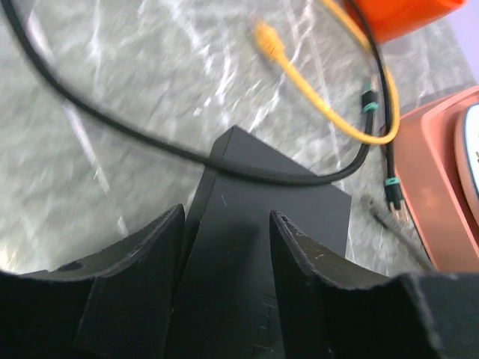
<question>would 10cm of forward travel leave the gripper short of the connector located at x=394, y=198
Answer in JSON.</question>
<answer>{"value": false}</answer>
<question>I need to center on the connector located at x=394, y=198. Shift left or right? Answer in JSON.</question>
<answer>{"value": "right"}</answer>
